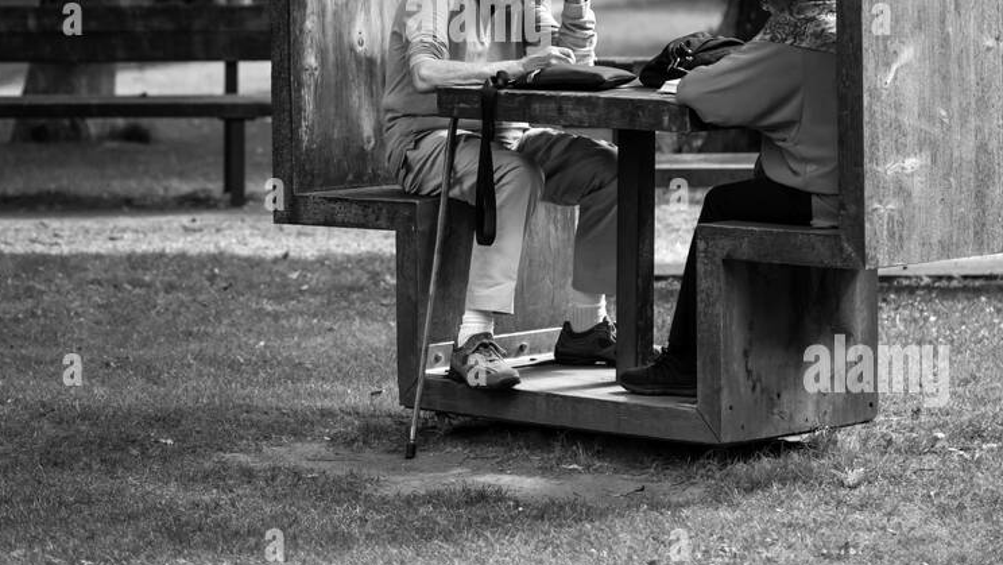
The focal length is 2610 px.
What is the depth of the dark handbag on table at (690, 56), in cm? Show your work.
Opposite edges: (638, 81), (735, 37)
Actual size ≈ 31.9 cm
Size in the image = √((735 - 638)² + (81 - 37)²) = 107 px
Depth = focal length × actual size / size in the image = 2610 × 31.9 / 107 = 778.1 cm
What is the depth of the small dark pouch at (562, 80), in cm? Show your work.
Opposite edges: (510, 83), (636, 80)
Actual size ≈ 37.5 cm
Size in the image = √((636 - 510)² + (83 - 80)²) = 126 px
Depth = focal length × actual size / size in the image = 2610 × 37.5 / 126 = 776.8 cm
